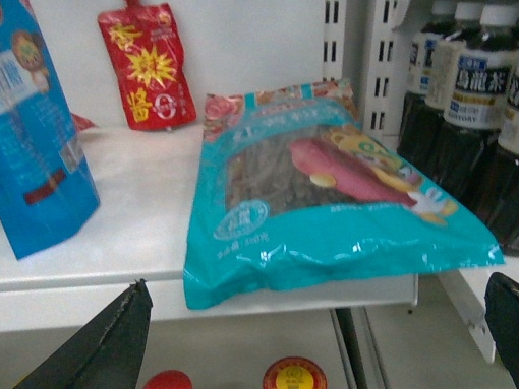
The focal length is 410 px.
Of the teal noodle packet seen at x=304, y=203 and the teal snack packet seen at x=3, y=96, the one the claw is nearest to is the teal noodle packet.
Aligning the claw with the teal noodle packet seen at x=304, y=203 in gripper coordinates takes 1.0 cm right and 7.2 cm down.
